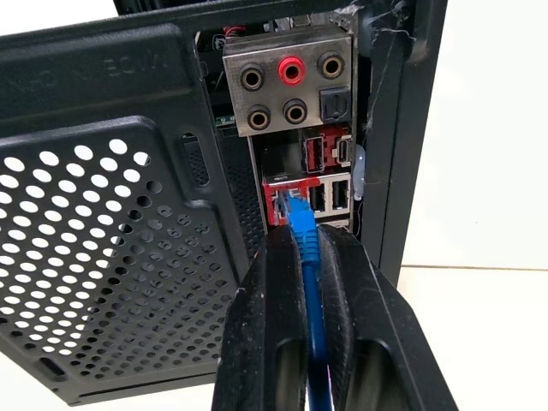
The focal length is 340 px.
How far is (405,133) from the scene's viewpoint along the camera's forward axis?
10.4cm

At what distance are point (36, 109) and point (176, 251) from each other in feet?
0.211

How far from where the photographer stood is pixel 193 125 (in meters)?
0.102

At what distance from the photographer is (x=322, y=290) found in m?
0.080

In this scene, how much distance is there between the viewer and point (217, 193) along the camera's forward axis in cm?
11.7

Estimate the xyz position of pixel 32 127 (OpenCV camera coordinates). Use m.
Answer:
(-0.067, -0.022, 0.094)

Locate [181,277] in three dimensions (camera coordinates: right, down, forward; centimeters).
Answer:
(-3.6, 3.0, 13.8)

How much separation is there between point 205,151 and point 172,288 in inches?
2.56

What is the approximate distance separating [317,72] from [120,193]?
7.3 centimetres

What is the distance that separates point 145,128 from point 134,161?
0.012 metres

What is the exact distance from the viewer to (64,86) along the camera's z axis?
0.289 ft

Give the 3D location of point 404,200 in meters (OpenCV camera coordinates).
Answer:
(0.048, -0.002, 0.119)

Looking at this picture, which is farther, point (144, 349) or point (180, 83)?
point (144, 349)

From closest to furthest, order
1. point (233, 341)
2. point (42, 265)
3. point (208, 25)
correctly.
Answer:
point (233, 341), point (208, 25), point (42, 265)

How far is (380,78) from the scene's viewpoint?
9.5 centimetres

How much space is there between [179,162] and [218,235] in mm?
33

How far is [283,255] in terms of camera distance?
75 millimetres

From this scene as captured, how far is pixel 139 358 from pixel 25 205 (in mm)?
96

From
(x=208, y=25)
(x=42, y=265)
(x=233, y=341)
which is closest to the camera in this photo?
(x=233, y=341)

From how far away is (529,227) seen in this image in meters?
0.266

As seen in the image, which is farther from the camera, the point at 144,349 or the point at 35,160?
the point at 144,349

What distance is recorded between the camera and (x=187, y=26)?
86mm

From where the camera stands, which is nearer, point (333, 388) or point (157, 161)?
point (333, 388)
